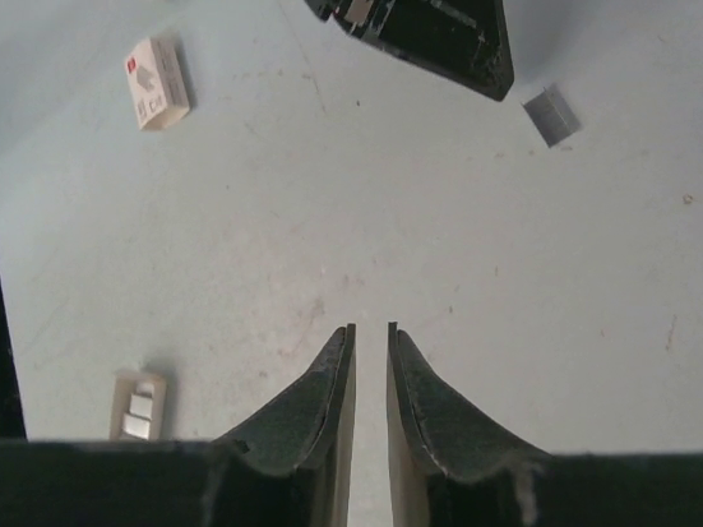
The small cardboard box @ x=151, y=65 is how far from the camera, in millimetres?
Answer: 355 millimetres
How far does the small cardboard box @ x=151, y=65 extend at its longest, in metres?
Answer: 0.059 metres
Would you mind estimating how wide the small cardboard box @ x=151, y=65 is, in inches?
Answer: 1.4 inches
